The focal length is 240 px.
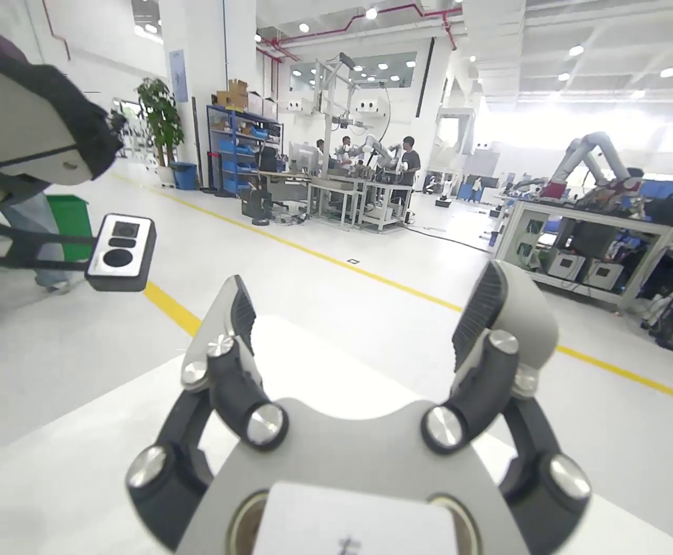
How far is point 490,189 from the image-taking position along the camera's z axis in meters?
6.096

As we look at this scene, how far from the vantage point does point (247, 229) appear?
3.193m

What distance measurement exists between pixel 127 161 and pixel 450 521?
702.5 centimetres

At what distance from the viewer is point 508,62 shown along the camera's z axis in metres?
4.984

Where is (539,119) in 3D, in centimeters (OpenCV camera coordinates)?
(437.5, -335.8, 560.8)

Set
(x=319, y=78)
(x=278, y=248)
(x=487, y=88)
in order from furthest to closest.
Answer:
(x=487, y=88)
(x=319, y=78)
(x=278, y=248)

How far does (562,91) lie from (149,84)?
27.447ft

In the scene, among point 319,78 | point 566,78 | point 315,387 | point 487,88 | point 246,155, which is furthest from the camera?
point 487,88

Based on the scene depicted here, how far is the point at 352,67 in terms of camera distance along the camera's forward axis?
3.487m

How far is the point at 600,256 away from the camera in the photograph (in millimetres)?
2388

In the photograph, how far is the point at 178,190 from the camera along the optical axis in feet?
14.795

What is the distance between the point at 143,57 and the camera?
4832 millimetres

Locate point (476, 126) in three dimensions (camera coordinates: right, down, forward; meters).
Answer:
(3.214, -3.582, 6.292)

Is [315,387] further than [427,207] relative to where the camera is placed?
No

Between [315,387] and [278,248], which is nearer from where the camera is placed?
[315,387]

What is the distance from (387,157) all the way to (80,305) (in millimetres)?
3703

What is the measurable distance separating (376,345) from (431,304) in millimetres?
818

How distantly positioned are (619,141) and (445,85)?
3.939 meters

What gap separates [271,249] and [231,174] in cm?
265.3

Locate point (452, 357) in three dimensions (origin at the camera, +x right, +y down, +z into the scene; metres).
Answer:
(0.633, 0.649, 1.543)

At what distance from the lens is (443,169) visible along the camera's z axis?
6.383 meters

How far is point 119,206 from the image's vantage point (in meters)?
3.127

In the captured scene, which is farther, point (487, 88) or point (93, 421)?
point (487, 88)
